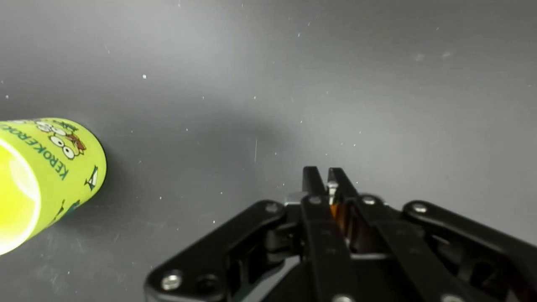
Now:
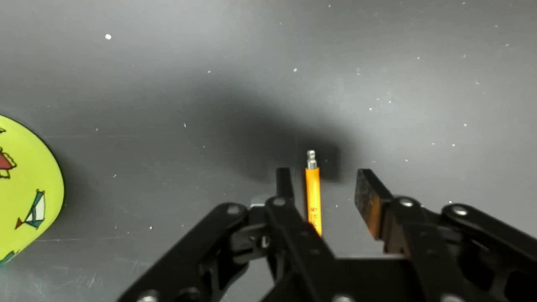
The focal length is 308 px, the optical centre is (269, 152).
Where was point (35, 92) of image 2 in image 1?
[95, 106]
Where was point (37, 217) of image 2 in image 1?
[93, 182]
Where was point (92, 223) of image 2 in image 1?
[122, 194]
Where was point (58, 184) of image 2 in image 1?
[104, 165]
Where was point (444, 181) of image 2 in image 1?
[355, 170]
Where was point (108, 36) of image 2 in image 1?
[144, 76]
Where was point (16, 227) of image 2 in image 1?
[84, 184]
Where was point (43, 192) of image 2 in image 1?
[97, 167]
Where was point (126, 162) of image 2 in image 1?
[148, 152]
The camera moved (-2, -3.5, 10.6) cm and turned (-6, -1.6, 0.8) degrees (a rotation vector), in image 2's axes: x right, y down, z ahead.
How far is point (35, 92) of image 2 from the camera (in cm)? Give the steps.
Same point in image 1: (95, 106)
Lens distortion: small
With the camera's turn undone = (95, 106) rotated by (6, 1.6, -0.8) degrees = (102, 76)
Parallax in x = 102 - 35 = 67 px
Pixels from centre = 102 - 269 = -167 px
Depth = (focal length × move right - pixels from centre × move ahead) / parallax = (308 × (-2) - (-167) × 10.6) / 67 = (-616 - (-1770.2)) / 67 = 1154.2 / 67 = 17.2 cm
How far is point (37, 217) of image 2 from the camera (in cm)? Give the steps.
Same point in image 1: (93, 182)
Lens distortion: small
With the camera's turn undone = (93, 182) rotated by (6, 1.6, -0.8) degrees = (105, 152)
Parallax in x = 105 - 37 = 68 px
Pixels from centre = 105 - 269 = -164 px
Depth = (focal length × move right - pixels from centre × move ahead) / parallax = (308 × (-2) - (-164) × 10.6) / 68 = (-616 - (-1738.4)) / 68 = 1122.4 / 68 = 16.5 cm
